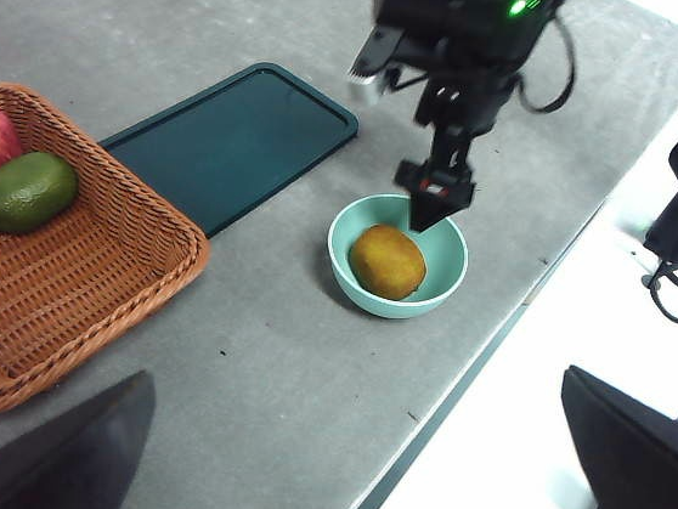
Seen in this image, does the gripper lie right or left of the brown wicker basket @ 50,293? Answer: right
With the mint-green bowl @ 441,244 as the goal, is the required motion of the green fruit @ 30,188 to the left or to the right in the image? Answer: right
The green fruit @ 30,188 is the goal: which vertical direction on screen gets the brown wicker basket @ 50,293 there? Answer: up
